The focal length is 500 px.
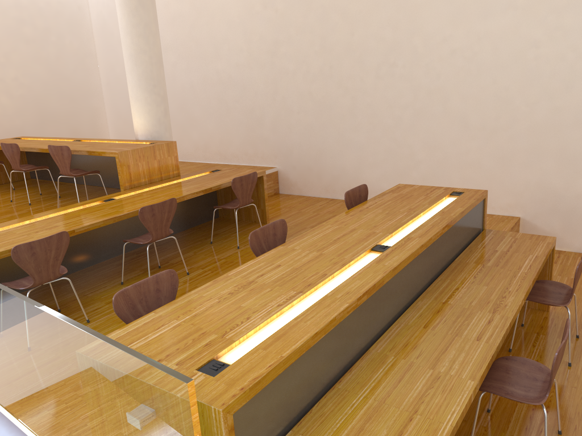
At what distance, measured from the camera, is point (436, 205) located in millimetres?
3787

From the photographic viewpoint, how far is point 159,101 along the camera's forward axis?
5.74 metres

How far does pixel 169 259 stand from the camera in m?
4.74

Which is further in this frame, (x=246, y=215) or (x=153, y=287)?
(x=246, y=215)

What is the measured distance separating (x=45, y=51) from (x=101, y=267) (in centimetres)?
489

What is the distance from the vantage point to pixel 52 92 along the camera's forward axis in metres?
8.00

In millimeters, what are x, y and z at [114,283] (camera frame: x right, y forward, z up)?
(-1485, 4241, -552)

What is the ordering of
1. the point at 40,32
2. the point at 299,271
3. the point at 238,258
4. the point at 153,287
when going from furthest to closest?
the point at 40,32 > the point at 238,258 > the point at 299,271 > the point at 153,287

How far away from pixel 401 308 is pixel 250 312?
3.22 ft

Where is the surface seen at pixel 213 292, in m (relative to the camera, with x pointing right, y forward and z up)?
(-0.38, 2.45, -0.36)

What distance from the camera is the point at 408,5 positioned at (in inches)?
213

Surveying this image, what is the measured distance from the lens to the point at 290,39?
6.35 metres

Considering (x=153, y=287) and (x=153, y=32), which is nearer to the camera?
(x=153, y=287)

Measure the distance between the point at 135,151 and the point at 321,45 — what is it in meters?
2.65

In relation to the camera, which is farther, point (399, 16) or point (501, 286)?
point (399, 16)

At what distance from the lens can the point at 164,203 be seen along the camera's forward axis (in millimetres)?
4011

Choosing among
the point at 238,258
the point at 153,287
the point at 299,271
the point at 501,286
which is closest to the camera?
the point at 153,287

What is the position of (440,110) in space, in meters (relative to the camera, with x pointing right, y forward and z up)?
(1.64, 5.52, 1.18)

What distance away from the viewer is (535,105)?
4.98m

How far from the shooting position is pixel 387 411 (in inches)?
78.7

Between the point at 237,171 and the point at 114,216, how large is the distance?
183cm

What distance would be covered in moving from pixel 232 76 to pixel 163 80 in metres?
1.47

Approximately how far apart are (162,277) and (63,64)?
6950 millimetres
